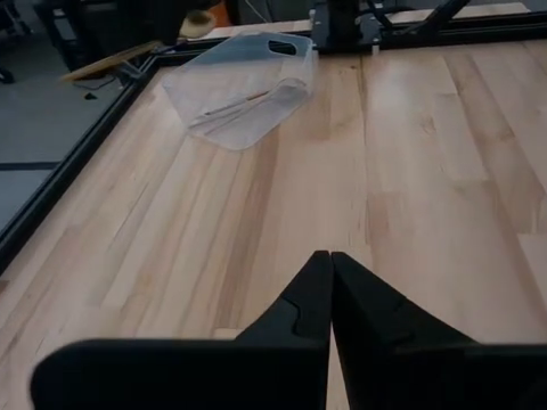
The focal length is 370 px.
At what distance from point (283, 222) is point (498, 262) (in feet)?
0.676

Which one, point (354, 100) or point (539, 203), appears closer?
point (539, 203)

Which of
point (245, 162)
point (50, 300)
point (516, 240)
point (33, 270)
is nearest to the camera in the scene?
point (516, 240)

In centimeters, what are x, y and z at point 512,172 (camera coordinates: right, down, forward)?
(26.2, -3.6, 38.4)

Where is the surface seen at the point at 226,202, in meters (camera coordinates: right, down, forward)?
(-0.053, -0.003, 0.424)

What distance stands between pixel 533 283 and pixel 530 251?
35mm

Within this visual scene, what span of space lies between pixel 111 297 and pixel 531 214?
16.15 inches

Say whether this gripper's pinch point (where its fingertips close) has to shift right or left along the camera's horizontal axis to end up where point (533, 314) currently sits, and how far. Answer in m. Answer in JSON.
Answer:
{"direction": "right", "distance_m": 0.186}

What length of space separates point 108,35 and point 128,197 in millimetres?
2750

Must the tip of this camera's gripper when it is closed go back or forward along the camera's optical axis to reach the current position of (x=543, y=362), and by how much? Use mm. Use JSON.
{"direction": "back", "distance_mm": 75}

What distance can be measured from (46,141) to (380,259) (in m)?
2.551

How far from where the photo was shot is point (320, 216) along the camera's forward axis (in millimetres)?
383

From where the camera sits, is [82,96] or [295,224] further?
[82,96]

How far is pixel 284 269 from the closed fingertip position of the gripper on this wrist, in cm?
23.9

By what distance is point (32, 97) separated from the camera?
9.398 ft

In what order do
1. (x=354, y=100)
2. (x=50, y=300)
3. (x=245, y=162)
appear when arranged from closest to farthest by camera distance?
(x=50, y=300) < (x=245, y=162) < (x=354, y=100)

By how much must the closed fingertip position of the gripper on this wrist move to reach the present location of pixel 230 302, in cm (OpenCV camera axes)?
(-5.6, 6.6, 22.0)

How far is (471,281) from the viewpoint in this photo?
301mm

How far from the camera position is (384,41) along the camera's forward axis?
635 millimetres

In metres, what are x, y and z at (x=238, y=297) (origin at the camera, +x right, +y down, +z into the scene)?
(-0.030, 0.082, 0.330)

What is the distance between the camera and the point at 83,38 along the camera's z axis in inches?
107.96

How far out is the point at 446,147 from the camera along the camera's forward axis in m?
0.431

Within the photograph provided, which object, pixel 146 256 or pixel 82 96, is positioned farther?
pixel 82 96

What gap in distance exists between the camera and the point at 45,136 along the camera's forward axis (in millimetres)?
2411

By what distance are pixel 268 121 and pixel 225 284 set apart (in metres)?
0.272

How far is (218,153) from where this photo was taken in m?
0.496

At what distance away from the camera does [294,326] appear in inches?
2.47
